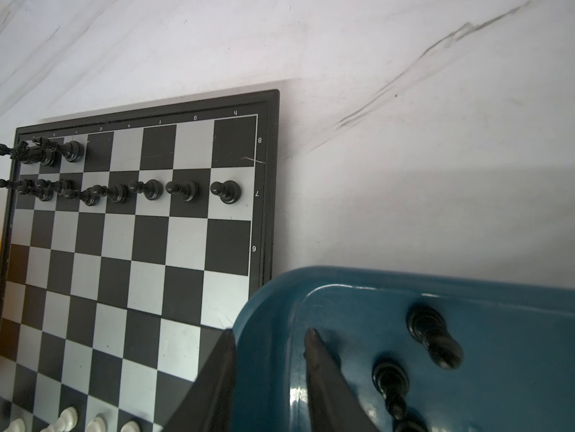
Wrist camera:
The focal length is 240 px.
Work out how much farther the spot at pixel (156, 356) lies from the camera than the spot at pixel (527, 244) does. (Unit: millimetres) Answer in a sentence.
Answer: Along the depth axis, the spot at pixel (156, 356) lies beyond the spot at pixel (527, 244) by 36 millimeters.
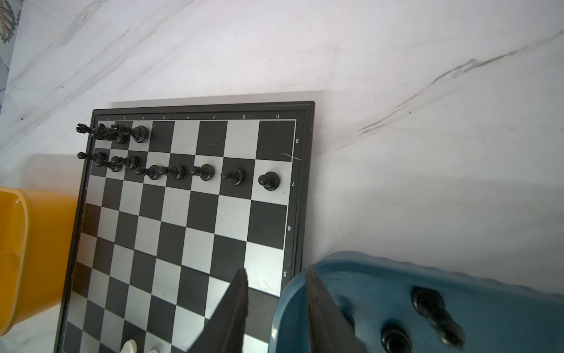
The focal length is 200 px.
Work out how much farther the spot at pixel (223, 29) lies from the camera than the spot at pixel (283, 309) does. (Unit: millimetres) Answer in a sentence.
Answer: Along the depth axis, the spot at pixel (223, 29) lies beyond the spot at pixel (283, 309) by 123 millimeters.
